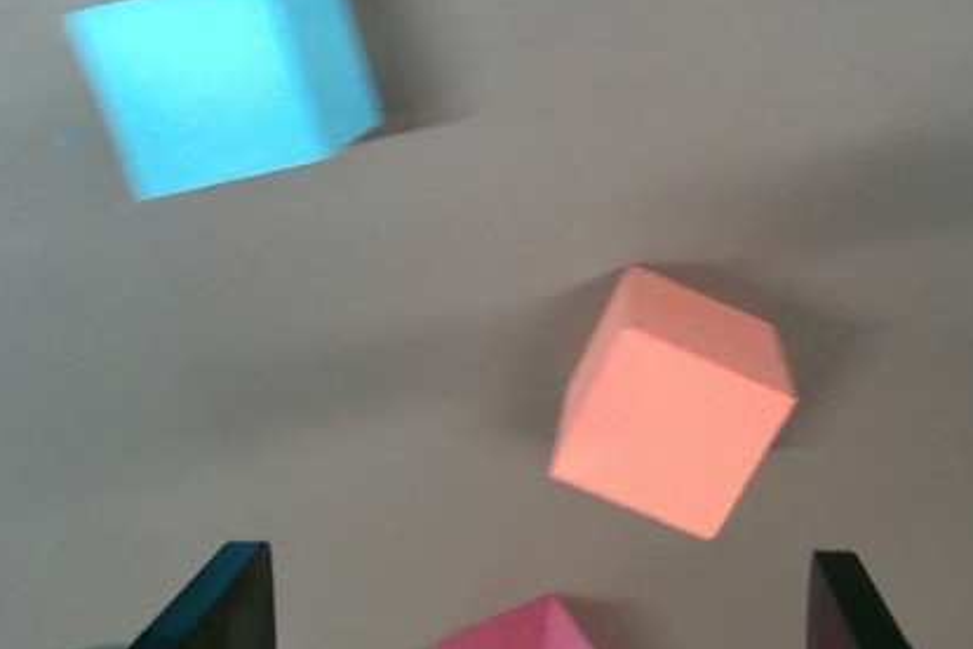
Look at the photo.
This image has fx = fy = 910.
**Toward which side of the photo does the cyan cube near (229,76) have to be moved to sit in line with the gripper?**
right

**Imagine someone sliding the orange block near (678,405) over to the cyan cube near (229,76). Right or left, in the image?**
left

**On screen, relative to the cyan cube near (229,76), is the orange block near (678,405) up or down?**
down

